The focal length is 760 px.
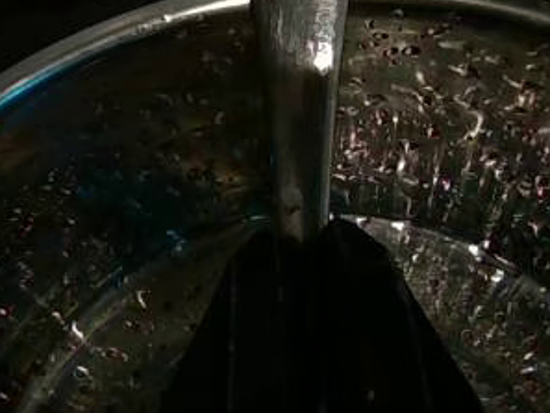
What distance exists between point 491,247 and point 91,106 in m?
0.077

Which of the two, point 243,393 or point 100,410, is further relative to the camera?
point 100,410

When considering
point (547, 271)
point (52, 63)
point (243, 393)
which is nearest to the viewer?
point (243, 393)

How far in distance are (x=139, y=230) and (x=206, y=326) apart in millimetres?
70

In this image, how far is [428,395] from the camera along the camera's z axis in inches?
2.71

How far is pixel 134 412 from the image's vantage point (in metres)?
0.147

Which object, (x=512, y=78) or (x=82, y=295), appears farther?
(x=82, y=295)

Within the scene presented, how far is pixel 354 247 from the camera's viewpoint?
0.283 feet

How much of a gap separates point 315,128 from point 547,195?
6.4 cm

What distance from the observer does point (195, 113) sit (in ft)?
0.444

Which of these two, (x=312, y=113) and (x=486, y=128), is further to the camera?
(x=486, y=128)

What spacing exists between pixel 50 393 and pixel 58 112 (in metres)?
0.059

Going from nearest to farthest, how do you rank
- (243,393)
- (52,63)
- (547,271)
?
1. (243,393)
2. (52,63)
3. (547,271)

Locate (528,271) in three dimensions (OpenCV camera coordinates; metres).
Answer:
(0.047, 0.012, 0.142)

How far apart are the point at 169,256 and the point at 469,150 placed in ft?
0.204

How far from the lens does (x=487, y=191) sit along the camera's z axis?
139 mm

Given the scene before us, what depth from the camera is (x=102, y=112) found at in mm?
128

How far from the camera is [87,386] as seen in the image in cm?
14.9

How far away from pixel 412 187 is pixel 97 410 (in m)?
0.074

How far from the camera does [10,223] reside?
5.14 inches

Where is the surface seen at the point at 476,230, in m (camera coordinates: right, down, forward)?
(0.037, 0.004, 0.142)

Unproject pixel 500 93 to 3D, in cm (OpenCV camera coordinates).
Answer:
(3.8, -2.0, 13.0)

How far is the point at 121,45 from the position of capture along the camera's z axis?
0.398 feet
